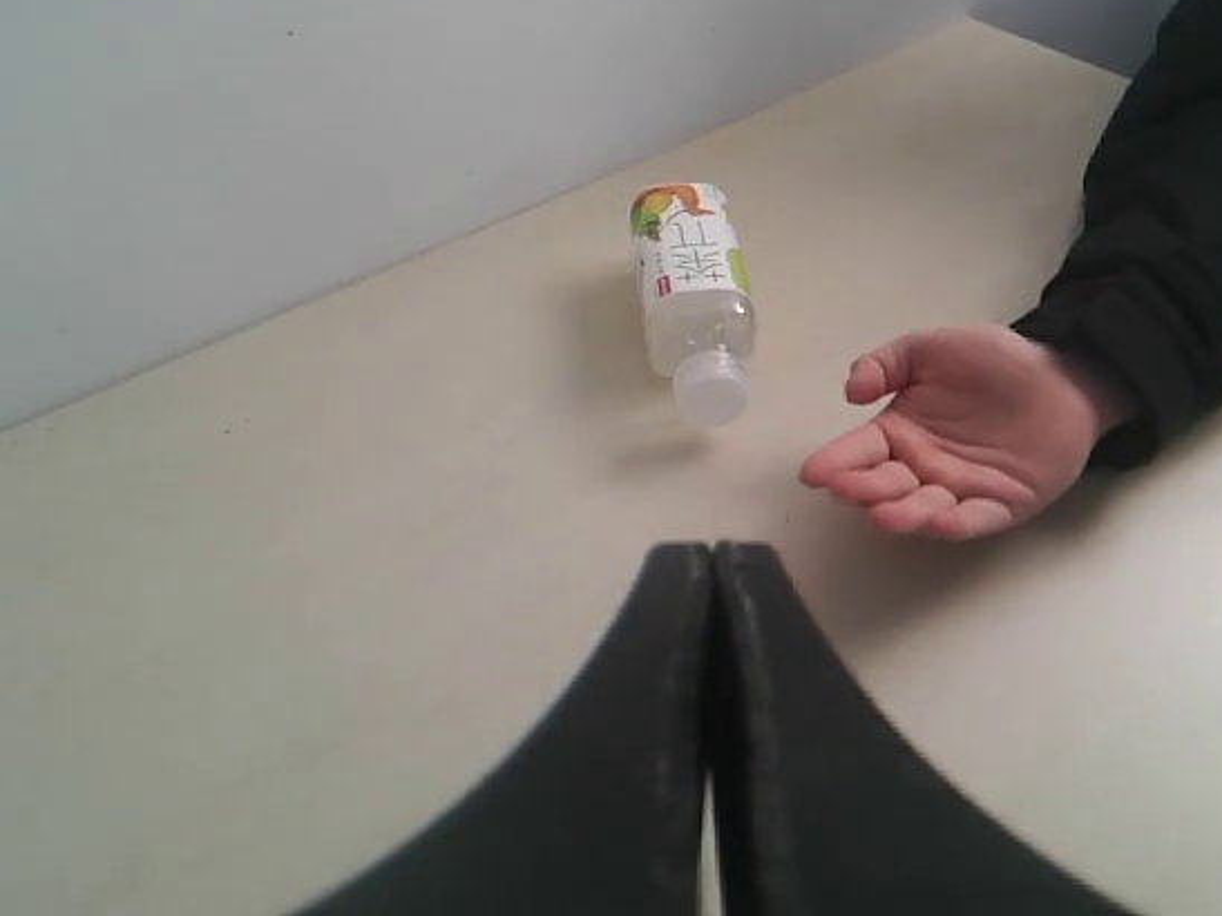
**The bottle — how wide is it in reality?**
About 58mm, judging by the image.

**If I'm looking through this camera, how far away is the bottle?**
It's about 592mm away.

